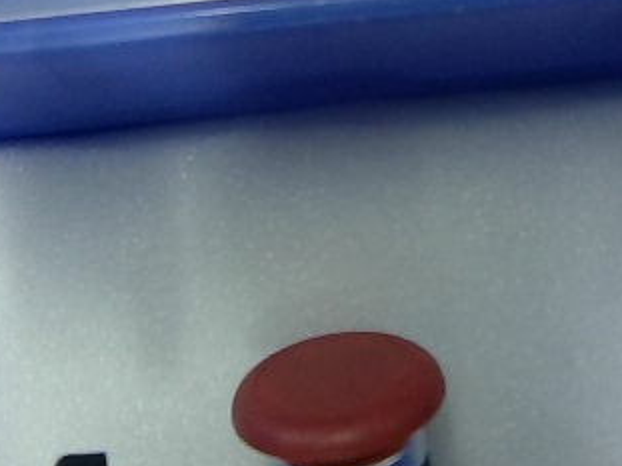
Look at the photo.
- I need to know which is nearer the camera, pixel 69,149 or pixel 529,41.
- Pixel 529,41
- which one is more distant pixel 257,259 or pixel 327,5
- Pixel 257,259
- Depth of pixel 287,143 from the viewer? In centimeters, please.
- Approximately 17.9 cm
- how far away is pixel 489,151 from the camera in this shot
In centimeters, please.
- Approximately 17.9 cm
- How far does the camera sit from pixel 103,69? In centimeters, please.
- Approximately 15.0 cm
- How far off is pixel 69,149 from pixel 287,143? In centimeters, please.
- Approximately 4.2 cm
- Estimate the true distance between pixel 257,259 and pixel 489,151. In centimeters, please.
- Approximately 5.0 cm
